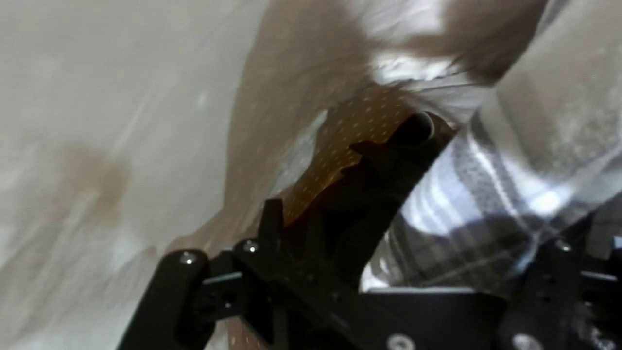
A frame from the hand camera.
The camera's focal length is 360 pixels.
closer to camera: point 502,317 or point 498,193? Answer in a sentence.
It's point 502,317.
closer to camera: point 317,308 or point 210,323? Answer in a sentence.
It's point 317,308.
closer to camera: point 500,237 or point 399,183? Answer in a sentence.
It's point 500,237.
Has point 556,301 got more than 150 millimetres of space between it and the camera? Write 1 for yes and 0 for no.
0
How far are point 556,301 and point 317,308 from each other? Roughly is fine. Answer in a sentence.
The distance is about 56 millimetres.
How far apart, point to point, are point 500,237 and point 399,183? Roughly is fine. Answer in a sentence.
I'd say 176 millimetres.
